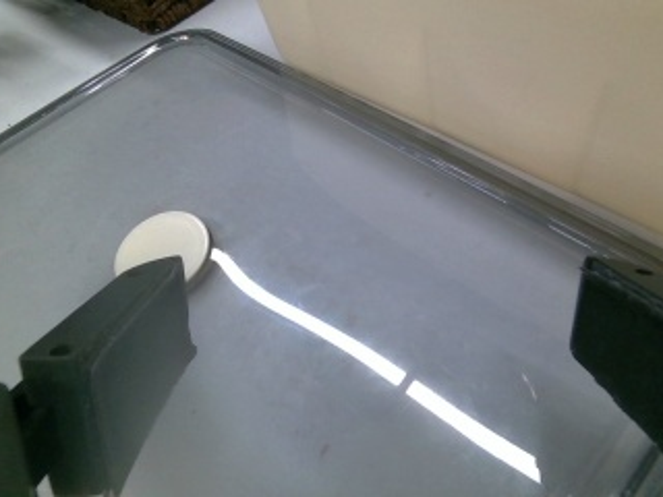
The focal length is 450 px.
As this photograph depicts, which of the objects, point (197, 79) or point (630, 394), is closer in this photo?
point (630, 394)

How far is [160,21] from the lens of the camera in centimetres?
27.4

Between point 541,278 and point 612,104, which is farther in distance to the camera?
point 541,278

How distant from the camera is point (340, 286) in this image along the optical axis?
146 millimetres

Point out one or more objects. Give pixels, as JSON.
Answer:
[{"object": "clear lid", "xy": [336, 311]}]

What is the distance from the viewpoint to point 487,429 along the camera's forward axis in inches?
4.42

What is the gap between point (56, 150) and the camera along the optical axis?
0.227 metres

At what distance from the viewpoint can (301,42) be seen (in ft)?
0.656

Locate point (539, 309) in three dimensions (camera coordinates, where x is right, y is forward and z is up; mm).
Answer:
(59, 127, -17)

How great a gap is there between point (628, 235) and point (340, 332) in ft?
0.300

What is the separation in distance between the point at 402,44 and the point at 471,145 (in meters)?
0.043

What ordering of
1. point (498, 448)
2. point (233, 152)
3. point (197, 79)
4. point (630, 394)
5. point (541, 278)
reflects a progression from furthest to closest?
point (197, 79), point (233, 152), point (541, 278), point (498, 448), point (630, 394)

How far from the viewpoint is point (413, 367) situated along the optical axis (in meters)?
0.125

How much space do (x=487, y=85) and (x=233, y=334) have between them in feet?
0.363

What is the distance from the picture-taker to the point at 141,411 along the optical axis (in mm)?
74

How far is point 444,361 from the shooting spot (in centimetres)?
12.4

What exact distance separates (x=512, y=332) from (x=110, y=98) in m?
0.233

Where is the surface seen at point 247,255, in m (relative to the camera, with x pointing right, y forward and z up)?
(-0.030, 0.161, -0.003)
